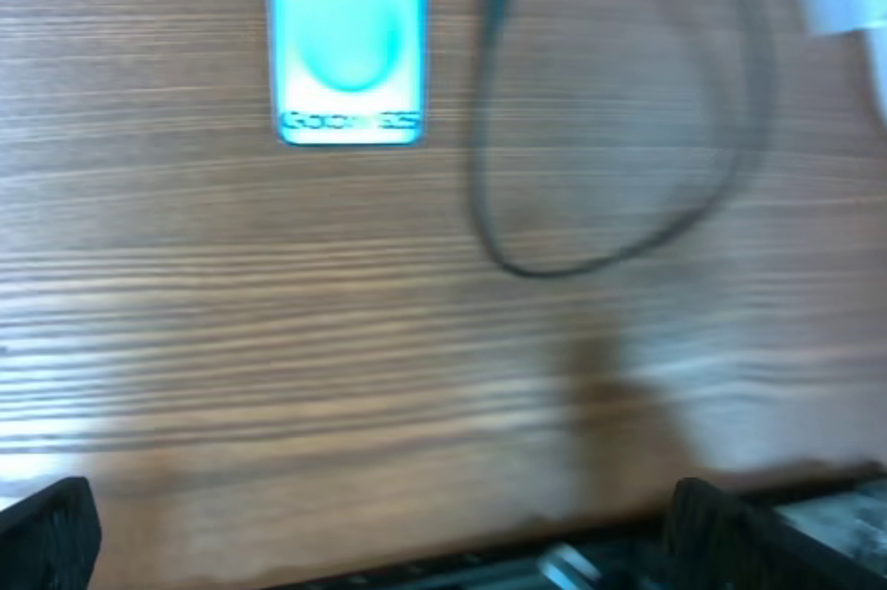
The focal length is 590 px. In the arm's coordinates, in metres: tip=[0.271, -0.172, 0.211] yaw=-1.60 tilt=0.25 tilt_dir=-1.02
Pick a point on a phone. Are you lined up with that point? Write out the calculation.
Phone: pixel (348, 17)
Where the gripper would land: (296, 232)
Error right in the picture ~ 0.027 m
Error up in the picture ~ 0.101 m
Picture right, in the arm's axes = (cos(yaw), sin(yaw)) = (cos(-1.60), sin(-1.60)) = (-0.029, -1.000)
Picture up, in the arm's axes = (-sin(yaw), cos(yaw)) = (1.000, -0.029)
Move = error right * picture right + error up * picture up = 0.027 * (-0.029, -1.000) + 0.101 * (1.000, -0.029) = (0.100, -0.030) m
Target = tip + move = (0.271, -0.172) + (0.100, -0.030) = (0.371, -0.202) m
Length of the move = sqrt(0.100**2 + (-0.030)**2) = 0.104 m
Lined up (within 0.02 m)? 0.104 >= 0.02, so no
